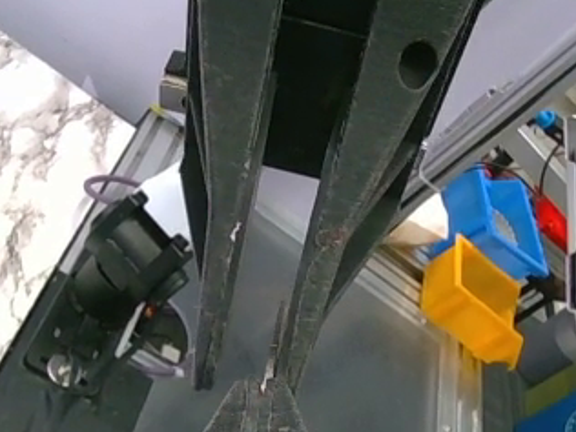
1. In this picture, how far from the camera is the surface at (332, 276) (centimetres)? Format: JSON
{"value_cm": 15.7}
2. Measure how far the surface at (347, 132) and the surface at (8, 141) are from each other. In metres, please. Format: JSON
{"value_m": 0.648}
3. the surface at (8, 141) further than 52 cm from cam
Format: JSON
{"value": true}
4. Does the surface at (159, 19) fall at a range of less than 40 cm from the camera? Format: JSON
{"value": false}
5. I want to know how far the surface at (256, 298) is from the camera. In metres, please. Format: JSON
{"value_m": 0.827}
